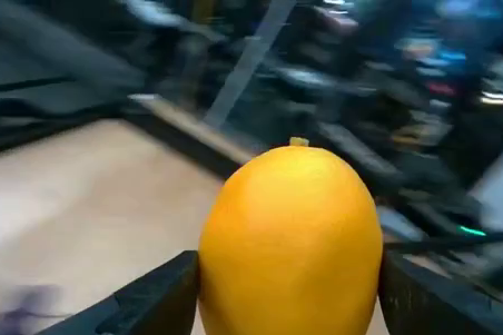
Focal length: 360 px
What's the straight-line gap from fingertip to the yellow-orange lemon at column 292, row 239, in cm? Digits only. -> 2.4
